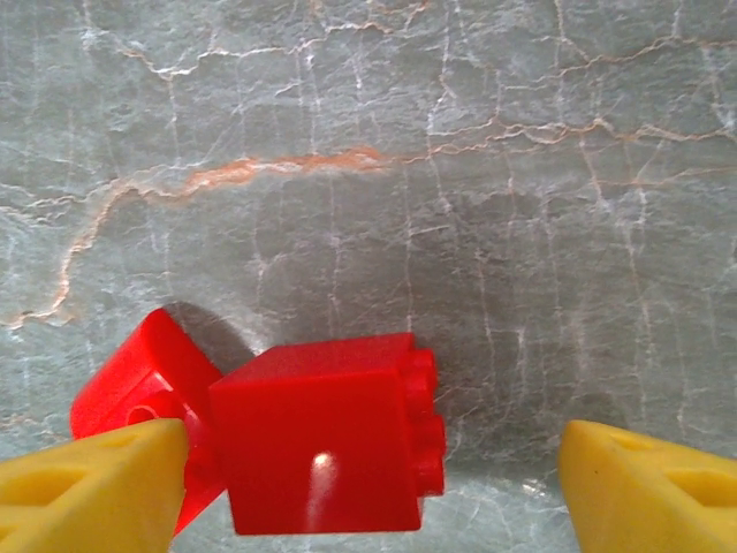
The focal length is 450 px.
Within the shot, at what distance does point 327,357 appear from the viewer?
98 millimetres

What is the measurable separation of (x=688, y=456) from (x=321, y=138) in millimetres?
99

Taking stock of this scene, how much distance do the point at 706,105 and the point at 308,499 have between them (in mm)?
117

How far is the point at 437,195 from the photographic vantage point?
0.108 meters

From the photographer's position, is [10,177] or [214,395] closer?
[214,395]

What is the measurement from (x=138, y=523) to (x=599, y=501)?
0.080 metres

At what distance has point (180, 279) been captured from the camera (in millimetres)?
122

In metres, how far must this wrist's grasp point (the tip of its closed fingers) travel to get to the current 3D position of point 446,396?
0.026

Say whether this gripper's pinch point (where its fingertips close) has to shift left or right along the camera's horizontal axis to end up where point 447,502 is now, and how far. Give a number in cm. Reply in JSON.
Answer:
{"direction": "right", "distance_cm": 1.8}

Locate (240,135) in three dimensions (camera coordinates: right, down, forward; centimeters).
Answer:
(-3.4, -3.5, 11.6)

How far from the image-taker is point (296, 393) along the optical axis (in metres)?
0.086

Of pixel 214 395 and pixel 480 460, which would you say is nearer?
pixel 214 395

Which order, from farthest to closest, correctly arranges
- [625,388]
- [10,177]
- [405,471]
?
[10,177]
[625,388]
[405,471]

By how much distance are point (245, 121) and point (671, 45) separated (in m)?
0.100

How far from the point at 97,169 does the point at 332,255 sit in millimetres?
71

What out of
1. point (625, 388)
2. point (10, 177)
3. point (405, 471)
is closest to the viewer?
point (405, 471)

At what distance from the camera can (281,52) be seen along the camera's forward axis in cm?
11.2

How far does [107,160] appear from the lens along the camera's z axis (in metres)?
0.123

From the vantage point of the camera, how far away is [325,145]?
11.2 cm

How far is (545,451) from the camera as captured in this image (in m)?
0.108

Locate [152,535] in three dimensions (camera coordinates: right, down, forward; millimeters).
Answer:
(-40, 47, 80)

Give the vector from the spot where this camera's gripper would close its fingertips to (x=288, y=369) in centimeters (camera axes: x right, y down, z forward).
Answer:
(-1.8, -1.5, 0.1)

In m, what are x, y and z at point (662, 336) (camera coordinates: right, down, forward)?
(0.066, 0.015, 0.101)

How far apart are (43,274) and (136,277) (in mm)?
31

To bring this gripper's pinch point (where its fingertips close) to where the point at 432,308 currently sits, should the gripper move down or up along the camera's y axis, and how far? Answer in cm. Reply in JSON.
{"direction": "up", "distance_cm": 2.7}

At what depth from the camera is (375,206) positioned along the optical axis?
111 millimetres
